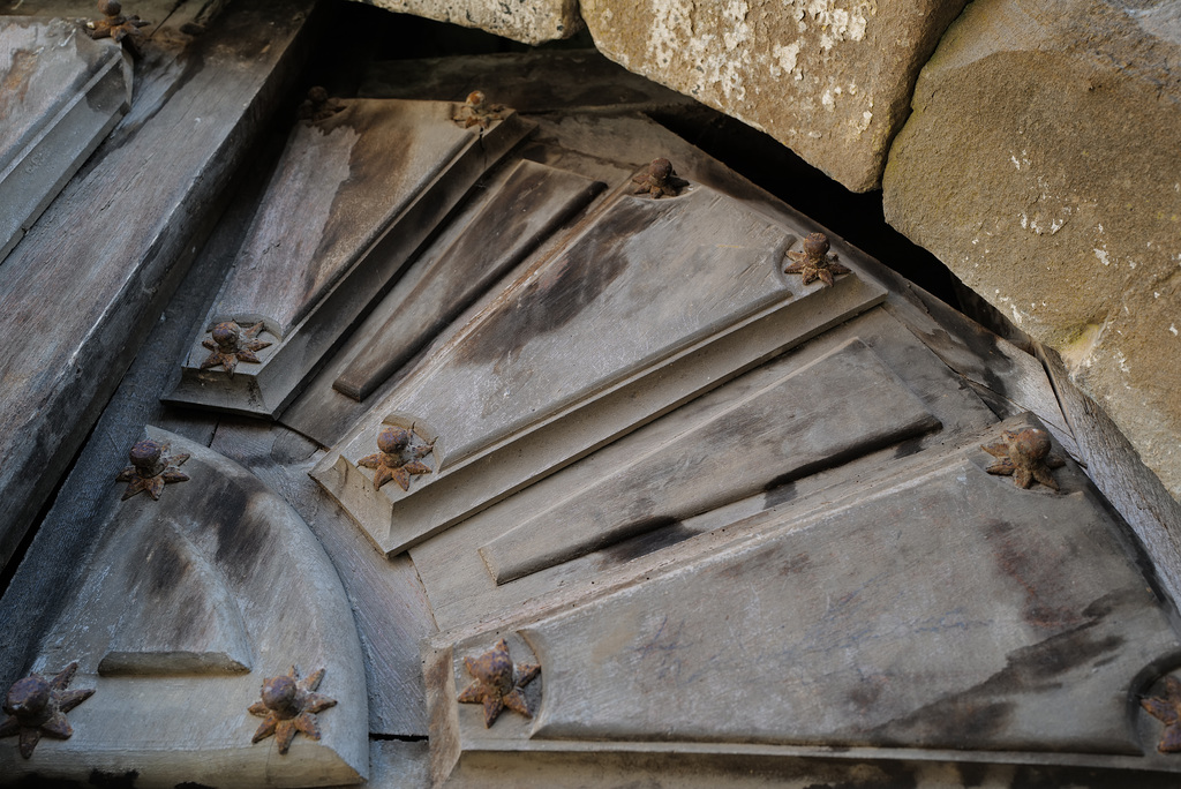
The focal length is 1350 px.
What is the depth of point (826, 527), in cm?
79.3
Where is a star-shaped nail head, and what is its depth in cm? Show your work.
Position in the image: (498, 683)
Edges: (490, 726), (505, 641)
Size in the image = sqrt((505 - 490)**2 + (726 - 641)**2) = 86 px
Real size ~ 4.8 cm
Depth = focal length * real size / size in the image = 1350 * 4.8 / 86 = 75.3 cm
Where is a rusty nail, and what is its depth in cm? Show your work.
Position in the image: (290, 707)
Edges: (255, 742), (323, 669)
Size in the image = sqrt((323 - 255)**2 + (742 - 669)**2) = 100 px
Real size ~ 5.6 cm
Depth = focal length * real size / size in the image = 1350 * 5.6 / 100 = 75.6 cm
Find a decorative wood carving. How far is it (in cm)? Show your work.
Position in the image: (592, 351)
Edges: (337, 497), (799, 233)
Size in the image = sqrt((799 - 337)**2 + (497 - 233)**2) = 532 px
Real size ~ 36.1 cm
Depth = focal length * real size / size in the image = 1350 * 36.1 / 532 = 91.6 cm
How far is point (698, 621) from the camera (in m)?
0.770
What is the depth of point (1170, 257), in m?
0.782
